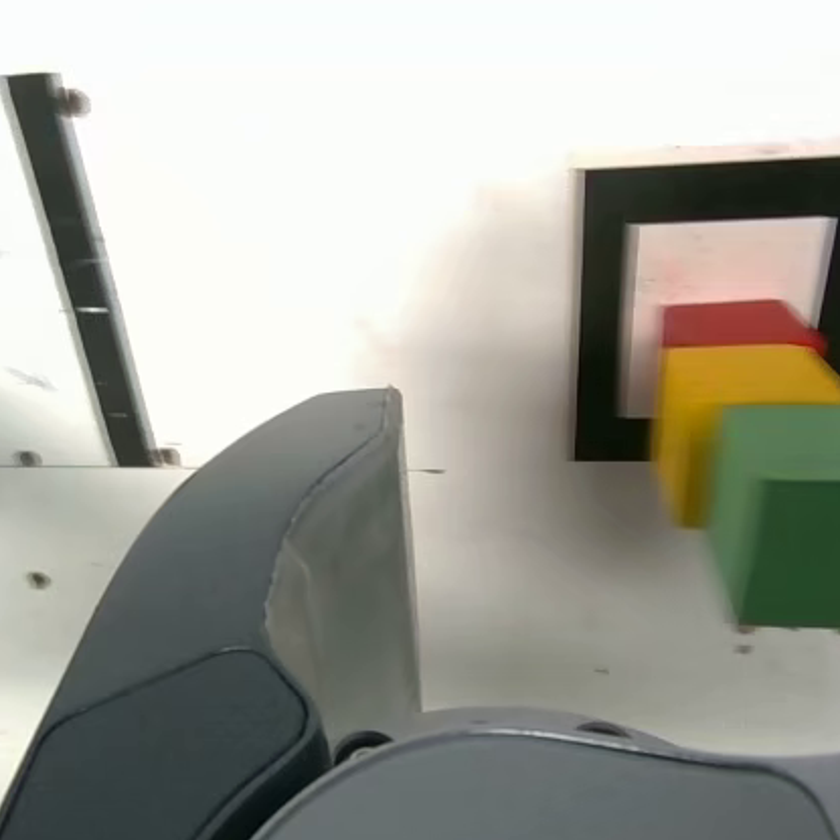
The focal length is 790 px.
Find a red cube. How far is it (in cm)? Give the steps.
Position in the image: (727, 328)
Endpoints: (660, 321), (808, 327)
Size in pixels = sqrt((808 - 660)^2 + (327 - 321)^2) = 148 px
Actual size: about 4.5 cm
Distance = focal length * actual size / size in pixels = 790 * 4.5 / 148 = 24.0 cm
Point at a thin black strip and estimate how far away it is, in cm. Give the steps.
Position in the image: (73, 258)
Endpoints: (28, 75), (133, 466)
Size in pixels = sqrt((133 - 28)^2 + (466 - 75)^2) = 405 px
Actual size: about 14.9 cm
Distance = focal length * actual size / size in pixels = 790 * 14.9 / 405 = 29.1 cm
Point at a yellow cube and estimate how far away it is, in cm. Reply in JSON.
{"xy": [697, 409], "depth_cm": 20.4}
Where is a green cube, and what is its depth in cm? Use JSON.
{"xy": [820, 513], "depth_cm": 17.2}
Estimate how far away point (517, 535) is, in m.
0.33
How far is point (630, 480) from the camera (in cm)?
30.6
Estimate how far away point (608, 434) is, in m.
0.30
